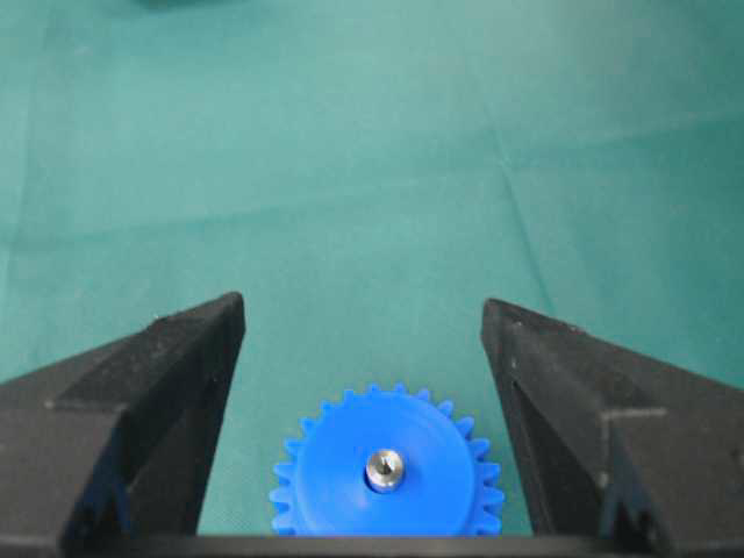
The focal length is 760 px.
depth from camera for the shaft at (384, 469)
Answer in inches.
Estimated at 10 inches.
